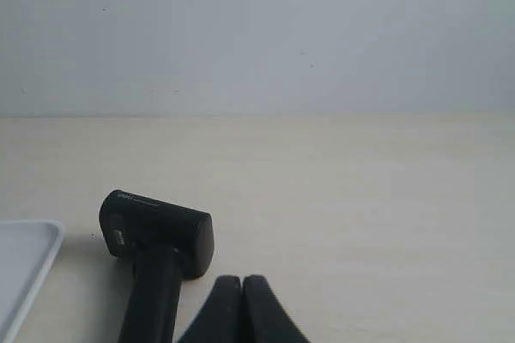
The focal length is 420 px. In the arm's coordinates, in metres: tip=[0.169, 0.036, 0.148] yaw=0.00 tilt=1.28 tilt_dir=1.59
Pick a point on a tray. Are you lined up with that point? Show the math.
Tray: pixel (10, 255)
Going straight down, the gripper lands: below the image
Gap right in the image ~ -0.222 m
Gap up in the image ~ 0.211 m
Image right, in the arm's axes = (cos(yaw), sin(yaw)) = (cos(0.00), sin(0.00)) = (1.000, 0.000)
Image up, in the arm's axes = (-sin(yaw), cos(yaw)) = (0.000, 1.000)
Move = gap right * image right + gap up * image up = -0.222 * (1.000, 0.000) + 0.211 * (0.000, 1.000) = (-0.222, 0.211) m
Target = tip + move = (0.169, 0.036) + (-0.222, 0.211) = (-0.053, 0.247) m
Distance to move = sqrt((-0.222)**2 + 0.211**2) = 0.306 m
Lined up (within 0.02 m)? 0.306 >= 0.02, so no
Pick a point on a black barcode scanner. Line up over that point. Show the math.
Black barcode scanner: pixel (166, 239)
Going straight down, the gripper lands: below the image
Gap right in the image ~ -0.066 m
Gap up in the image ~ 0.182 m
Image right, in the arm's axes = (cos(yaw), sin(yaw)) = (cos(0.00), sin(0.00)) = (1.000, 0.000)
Image up, in the arm's axes = (-sin(yaw), cos(yaw)) = (0.000, 1.000)
Move = gap right * image right + gap up * image up = -0.066 * (1.000, 0.000) + 0.182 * (0.000, 1.000) = (-0.066, 0.182) m
Target = tip + move = (0.169, 0.036) + (-0.066, 0.182) = (0.103, 0.218) m
Distance to move = sqrt((-0.066)**2 + 0.182**2) = 0.194 m
Lined up before moving (within 0.02 m)? 0.194 >= 0.02, so no
